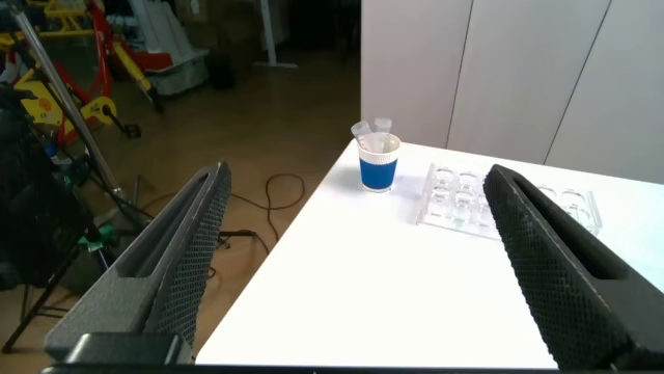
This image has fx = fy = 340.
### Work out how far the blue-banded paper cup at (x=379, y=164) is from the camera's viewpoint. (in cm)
about 58.2cm

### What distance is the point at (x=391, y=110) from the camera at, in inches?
about 53.7in

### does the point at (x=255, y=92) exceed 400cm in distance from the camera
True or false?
false

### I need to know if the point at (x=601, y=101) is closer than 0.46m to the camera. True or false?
false

